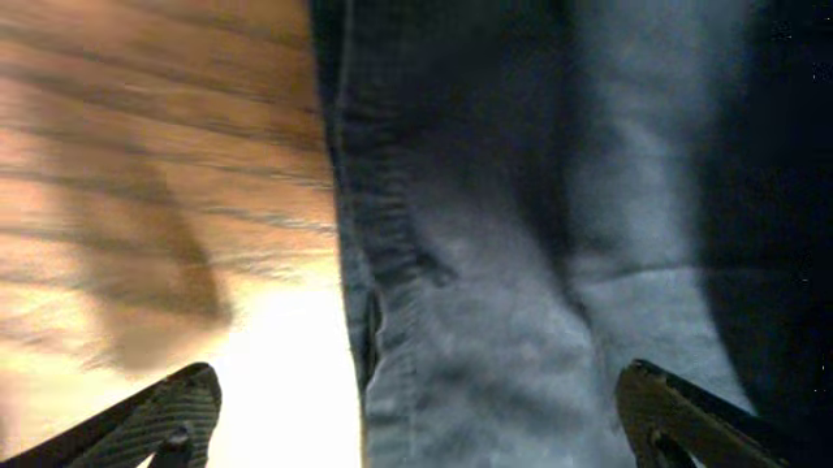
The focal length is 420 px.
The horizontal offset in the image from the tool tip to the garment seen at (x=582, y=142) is 4.8 cm to the right.
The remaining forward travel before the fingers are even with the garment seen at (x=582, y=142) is 5.1 cm.
